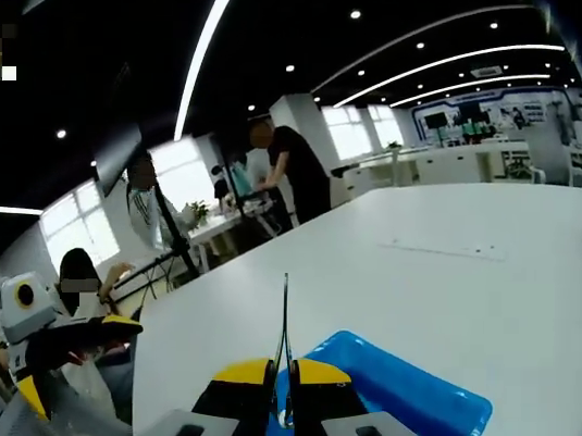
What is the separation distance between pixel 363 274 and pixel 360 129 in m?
6.031

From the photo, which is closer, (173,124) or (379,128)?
(173,124)

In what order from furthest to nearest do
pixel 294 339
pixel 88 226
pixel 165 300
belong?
pixel 88 226 > pixel 165 300 > pixel 294 339

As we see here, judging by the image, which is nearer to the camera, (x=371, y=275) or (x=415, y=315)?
(x=415, y=315)

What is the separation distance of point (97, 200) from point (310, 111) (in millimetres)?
4344

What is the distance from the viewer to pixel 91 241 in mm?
3067

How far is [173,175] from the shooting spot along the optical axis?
152.57 inches

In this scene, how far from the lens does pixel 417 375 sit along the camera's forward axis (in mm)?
121

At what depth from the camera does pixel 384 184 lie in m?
2.748

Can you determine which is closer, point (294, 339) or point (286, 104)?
point (294, 339)

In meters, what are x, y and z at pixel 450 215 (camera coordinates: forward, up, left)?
(0.501, 0.020, -0.421)

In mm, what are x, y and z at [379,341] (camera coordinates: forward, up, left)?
(229, -143, -107)

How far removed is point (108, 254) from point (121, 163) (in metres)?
3.816

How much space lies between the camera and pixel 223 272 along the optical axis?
67.7 centimetres

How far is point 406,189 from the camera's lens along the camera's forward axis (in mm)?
940

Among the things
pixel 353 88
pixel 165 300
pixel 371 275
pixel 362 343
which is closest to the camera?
pixel 362 343

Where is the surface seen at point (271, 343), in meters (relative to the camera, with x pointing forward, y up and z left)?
(0.291, -0.177, 0.027)

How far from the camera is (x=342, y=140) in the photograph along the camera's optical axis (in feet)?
17.244

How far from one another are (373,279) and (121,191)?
4522 millimetres

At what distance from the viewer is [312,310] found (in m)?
0.342

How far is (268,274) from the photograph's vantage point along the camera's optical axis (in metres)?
0.544

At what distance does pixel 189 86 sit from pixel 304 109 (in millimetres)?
2278

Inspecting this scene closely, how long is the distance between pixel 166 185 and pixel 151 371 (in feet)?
13.696
